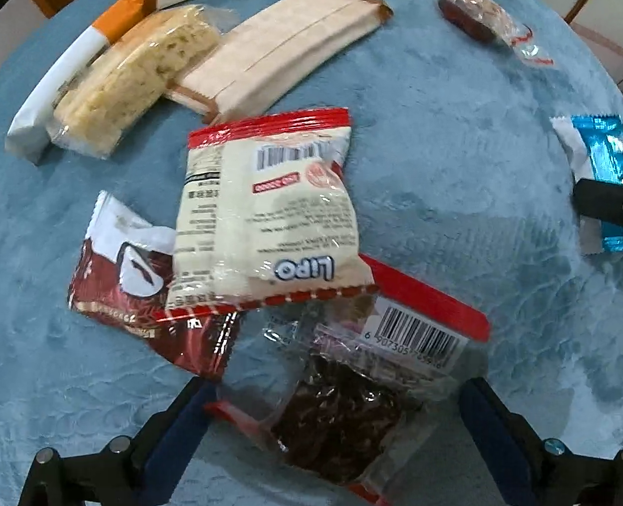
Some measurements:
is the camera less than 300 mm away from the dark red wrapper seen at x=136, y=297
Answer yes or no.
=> Yes.
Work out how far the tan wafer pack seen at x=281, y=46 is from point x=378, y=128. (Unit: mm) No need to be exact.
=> 75
